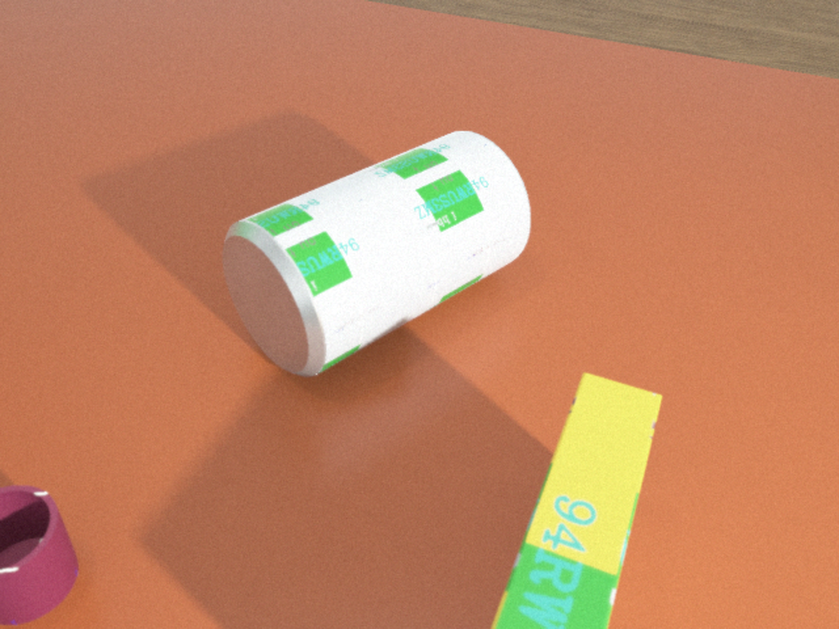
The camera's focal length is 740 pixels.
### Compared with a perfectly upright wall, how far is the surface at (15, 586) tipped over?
Roughly 2°

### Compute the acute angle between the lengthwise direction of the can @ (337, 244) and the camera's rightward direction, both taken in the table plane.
Roughly 43°

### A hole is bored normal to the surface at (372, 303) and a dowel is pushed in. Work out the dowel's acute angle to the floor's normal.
Roughly 79°

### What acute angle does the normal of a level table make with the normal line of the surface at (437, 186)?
Roughly 26°

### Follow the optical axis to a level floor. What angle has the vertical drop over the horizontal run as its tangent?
Roughly 40°

